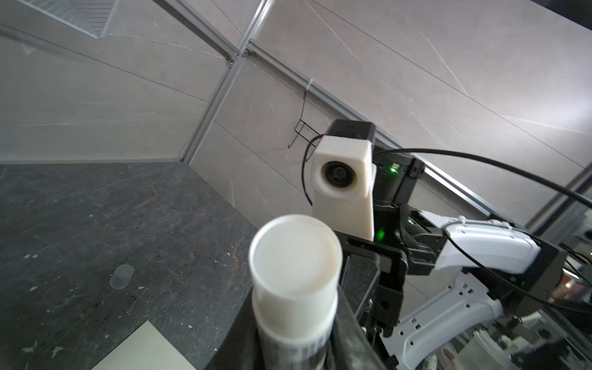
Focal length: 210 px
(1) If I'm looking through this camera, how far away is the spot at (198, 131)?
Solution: 793 mm
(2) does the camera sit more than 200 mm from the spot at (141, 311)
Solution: yes
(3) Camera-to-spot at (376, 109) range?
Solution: 645 mm
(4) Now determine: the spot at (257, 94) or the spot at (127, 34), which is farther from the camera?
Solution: the spot at (257, 94)
